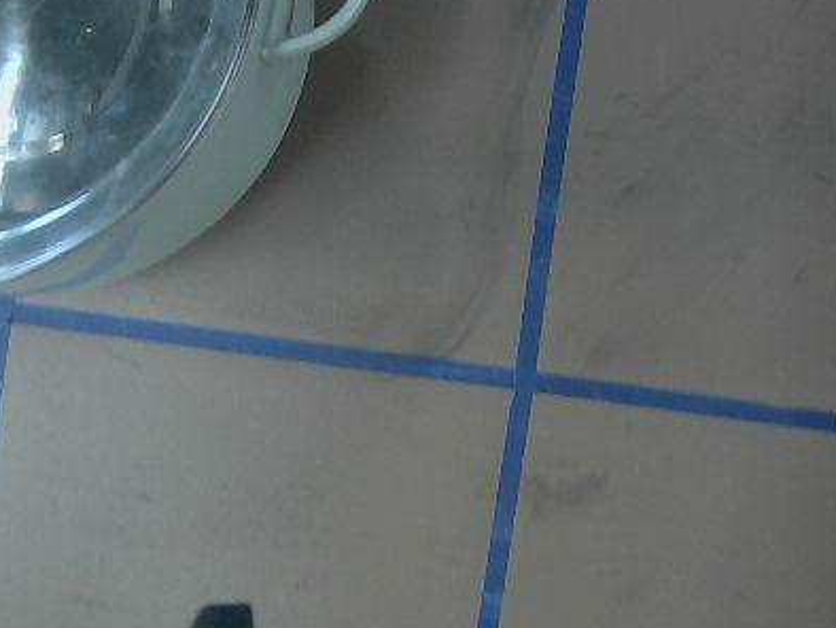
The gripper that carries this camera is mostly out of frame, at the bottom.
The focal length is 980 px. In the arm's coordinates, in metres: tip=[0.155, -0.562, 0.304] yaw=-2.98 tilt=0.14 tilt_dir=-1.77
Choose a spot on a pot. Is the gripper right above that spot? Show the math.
Pot: pixel (56, 35)
Where the gripper would land: (472, 403)
Error right in the image ≈ -0.168 m
Error up in the image ≈ 0.159 m
Image right, in the arm's axes = (cos(yaw), sin(yaw)) = (cos(-2.98), sin(-2.98)) = (-0.987, -0.161)
Image up, in the arm's axes = (-sin(yaw), cos(yaw)) = (0.161, -0.987)
Move = error right × image right + error up × image up = -0.168 × (-0.987, -0.161) + 0.159 × (0.161, -0.987) = (0.191, -0.130) m
Goal = tip + move = (0.155, -0.562) + (0.191, -0.130) = (0.346, -0.692) m
Distance to move = √(0.191² + (-0.130)²) = 0.231 m
Lined up (within 0.02 m)? 0.231 ≥ 0.02, so no
